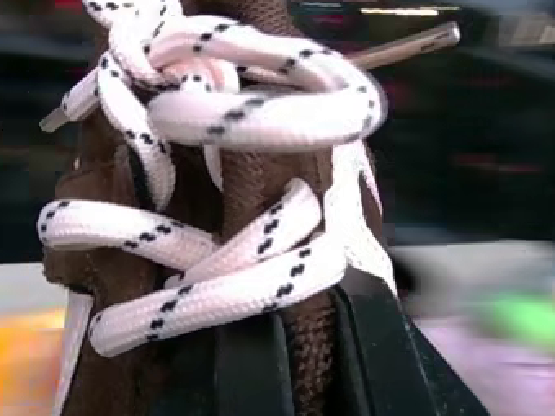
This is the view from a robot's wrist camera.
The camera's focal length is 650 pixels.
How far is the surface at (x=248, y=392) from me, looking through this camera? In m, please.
0.061 m.
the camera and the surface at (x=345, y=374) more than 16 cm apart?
No.
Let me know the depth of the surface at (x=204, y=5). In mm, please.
91 mm.
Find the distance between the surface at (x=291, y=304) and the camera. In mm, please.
69 mm.
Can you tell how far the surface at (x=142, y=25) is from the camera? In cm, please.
8.6 cm.
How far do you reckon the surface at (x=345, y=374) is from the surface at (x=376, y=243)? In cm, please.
2.3 cm.
